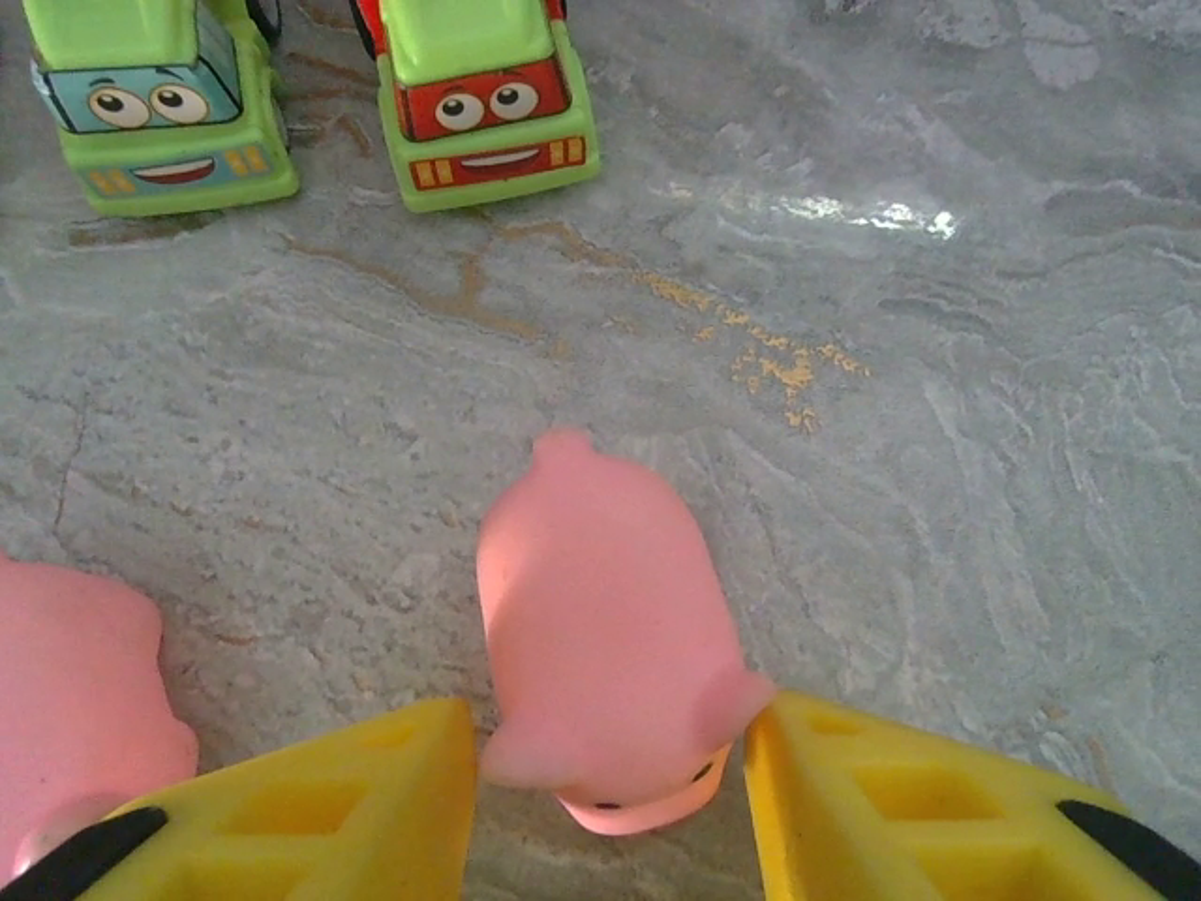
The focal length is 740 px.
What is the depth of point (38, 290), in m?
0.11
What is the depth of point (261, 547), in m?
0.11
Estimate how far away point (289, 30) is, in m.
0.12
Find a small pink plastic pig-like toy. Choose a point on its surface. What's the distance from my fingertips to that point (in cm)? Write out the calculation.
Where the fingertips would meet: pixel (611, 728), depth: about 9.3 cm
Small pink plastic pig-like toy: pixel (627, 693), depth: about 8.1 cm
Ahead = object depth - fingertip depth = 8.1 - 9.3 = -1.2 cm
Right of the fingertips: about 0.2 cm
Down from the fingertips: about -0.9 cm
Distance = sqrt(ahead^2 + right^2 + down^2) = sqrt((-1.2)^2 + 0.2^2 + (-0.9)^2) = 1.5 cm
